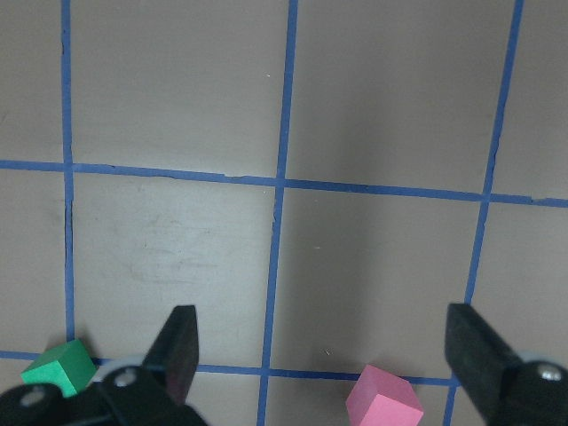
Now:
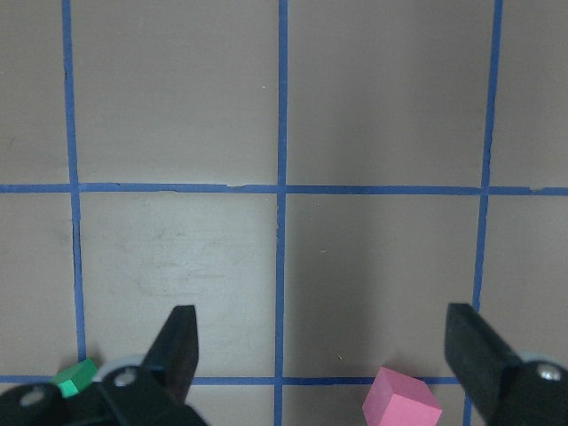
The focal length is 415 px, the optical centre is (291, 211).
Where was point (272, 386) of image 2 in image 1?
[258, 376]
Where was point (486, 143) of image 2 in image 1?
[492, 149]
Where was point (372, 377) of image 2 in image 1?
[357, 374]
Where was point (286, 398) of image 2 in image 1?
[271, 389]
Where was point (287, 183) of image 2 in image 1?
[287, 176]
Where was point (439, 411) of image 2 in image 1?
[421, 412]
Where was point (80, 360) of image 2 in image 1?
[68, 340]
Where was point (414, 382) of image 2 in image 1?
[399, 381]
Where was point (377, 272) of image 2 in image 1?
[371, 272]
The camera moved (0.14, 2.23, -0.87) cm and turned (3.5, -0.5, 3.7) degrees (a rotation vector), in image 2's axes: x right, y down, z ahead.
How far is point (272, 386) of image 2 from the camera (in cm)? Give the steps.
Same point in image 1: (258, 376)
Lens distortion: small
Corrected for the turn = (258, 376) rotated by (-3.5, 0.5, -3.7) degrees = (273, 408)
Disparity in y = 408 − 386 = 22 px
Pixels from centre = 408 − 211 = 197 px
Depth = (focal length × move down − pixels from centre × move ahead) ÷ disparity = (415 × 2.23 − 197 × (-0.87)) ÷ 22 = (925.45 − (-171.39)) ÷ 22 = 1096.84 ÷ 22 = 49.9 cm
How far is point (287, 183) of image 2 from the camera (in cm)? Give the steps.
Same point in image 1: (287, 176)
Lens distortion: small
Corrected for the turn = (287, 176) rotated by (-3.5, 0.5, -3.7) degrees = (289, 202)
Disparity in y = 202 − 183 = 19 px
Pixels from centre = 202 − 211 = -9 px
Depth = (focal length × move down − pixels from centre × move ahead) ÷ disparity = (415 × 2.23 − (-9) × (-0.87)) ÷ 19 = (925.45 − 7.83) ÷ 19 = 917.62 ÷ 19 = 48.3 cm
